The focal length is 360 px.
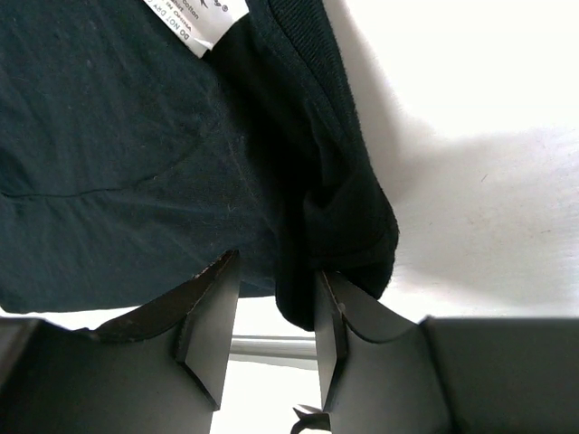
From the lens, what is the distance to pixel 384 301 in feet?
0.562

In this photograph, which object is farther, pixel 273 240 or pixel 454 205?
pixel 273 240

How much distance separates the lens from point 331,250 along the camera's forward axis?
12.8 centimetres

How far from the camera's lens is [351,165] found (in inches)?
4.35

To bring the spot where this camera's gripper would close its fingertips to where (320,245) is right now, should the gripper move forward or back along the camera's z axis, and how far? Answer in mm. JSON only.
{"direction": "back", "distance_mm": 21}

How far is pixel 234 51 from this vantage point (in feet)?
0.358

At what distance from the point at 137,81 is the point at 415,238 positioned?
0.400ft

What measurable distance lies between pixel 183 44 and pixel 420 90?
0.076m

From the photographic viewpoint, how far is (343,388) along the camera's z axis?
7.0cm

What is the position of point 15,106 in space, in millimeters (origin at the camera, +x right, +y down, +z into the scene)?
(-138, -59, 176)

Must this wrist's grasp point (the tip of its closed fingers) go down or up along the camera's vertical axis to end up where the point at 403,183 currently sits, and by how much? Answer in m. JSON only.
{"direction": "up", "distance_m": 0.030}

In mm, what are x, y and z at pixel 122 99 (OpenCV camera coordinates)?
(-68, -50, 142)

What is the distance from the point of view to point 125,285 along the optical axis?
265mm

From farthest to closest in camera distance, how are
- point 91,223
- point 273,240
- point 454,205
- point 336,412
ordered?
point 91,223 > point 273,240 > point 454,205 > point 336,412

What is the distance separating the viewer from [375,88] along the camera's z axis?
4.16 inches

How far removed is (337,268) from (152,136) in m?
0.093

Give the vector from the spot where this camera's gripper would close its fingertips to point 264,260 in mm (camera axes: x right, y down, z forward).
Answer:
(-5, 1, 13)

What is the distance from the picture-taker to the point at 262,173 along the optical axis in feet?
0.407

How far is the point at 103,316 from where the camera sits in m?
0.369

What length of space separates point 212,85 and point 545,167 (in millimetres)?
105

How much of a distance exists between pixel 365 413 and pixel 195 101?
0.112 m

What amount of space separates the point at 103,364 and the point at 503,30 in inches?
4.24

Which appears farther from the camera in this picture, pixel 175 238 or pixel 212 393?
pixel 175 238

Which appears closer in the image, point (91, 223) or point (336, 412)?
point (336, 412)

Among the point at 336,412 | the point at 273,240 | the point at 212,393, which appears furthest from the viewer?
the point at 273,240

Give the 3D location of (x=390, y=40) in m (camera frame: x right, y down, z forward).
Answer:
(0.027, -0.050, 0.096)

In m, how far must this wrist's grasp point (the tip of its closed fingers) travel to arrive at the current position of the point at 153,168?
0.070
